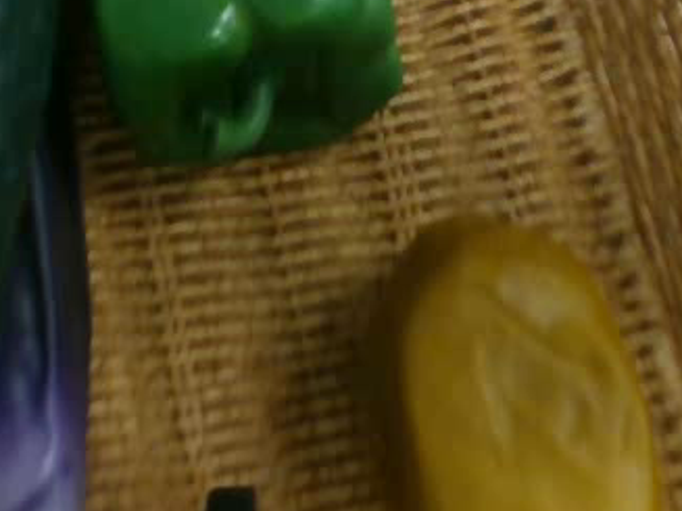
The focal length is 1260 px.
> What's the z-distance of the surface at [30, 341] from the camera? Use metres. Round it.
Its depth is about 0.25 metres.
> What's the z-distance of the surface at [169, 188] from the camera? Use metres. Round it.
Its depth is about 0.30 metres.
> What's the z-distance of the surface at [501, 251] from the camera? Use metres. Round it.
Its depth is about 0.26 metres.
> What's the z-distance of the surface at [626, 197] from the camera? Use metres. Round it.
Its depth is about 0.30 metres.
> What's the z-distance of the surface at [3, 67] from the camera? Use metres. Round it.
Its depth is about 0.23 metres.
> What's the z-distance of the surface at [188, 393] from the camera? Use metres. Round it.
Its depth is about 0.29 metres.
